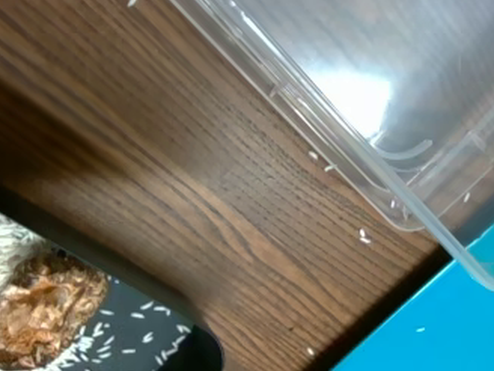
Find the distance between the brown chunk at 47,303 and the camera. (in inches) 8.6
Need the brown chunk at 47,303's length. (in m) 0.064
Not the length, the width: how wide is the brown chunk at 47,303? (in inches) 1.4
